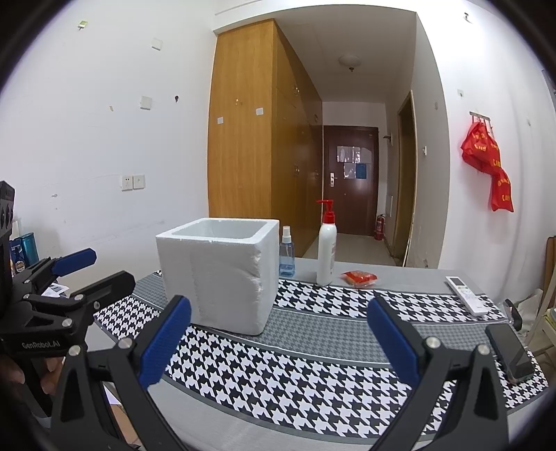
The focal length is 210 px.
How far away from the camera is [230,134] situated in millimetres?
1550

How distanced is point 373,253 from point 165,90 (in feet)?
10.092

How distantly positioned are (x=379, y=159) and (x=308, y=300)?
12.341 feet

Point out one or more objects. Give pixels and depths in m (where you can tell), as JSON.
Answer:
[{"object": "black phone", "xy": [511, 350]}, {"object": "blue spray bottle", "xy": [287, 257], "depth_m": 0.538}, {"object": "white remote", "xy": [466, 295]}, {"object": "box", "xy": [217, 280], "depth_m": 0.301}, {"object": "white pump bottle", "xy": [327, 250], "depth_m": 0.466}]

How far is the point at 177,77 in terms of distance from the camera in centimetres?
113.1

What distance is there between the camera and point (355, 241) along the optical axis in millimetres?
3401

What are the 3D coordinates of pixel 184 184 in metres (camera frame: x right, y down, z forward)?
(-0.711, -0.395, 1.468)

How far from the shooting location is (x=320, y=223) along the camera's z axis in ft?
13.221

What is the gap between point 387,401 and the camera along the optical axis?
6.91 inches

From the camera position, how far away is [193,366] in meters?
0.244

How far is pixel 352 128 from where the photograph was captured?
133.65 inches

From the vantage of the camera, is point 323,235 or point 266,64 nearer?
point 323,235

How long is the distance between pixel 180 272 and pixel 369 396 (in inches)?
12.87

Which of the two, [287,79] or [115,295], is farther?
[287,79]

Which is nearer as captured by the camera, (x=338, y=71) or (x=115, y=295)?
(x=115, y=295)

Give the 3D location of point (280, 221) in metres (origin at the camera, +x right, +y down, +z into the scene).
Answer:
(0.019, -0.127, 1.832)

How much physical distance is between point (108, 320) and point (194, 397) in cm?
26.4

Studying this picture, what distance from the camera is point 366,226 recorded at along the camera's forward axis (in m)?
3.748
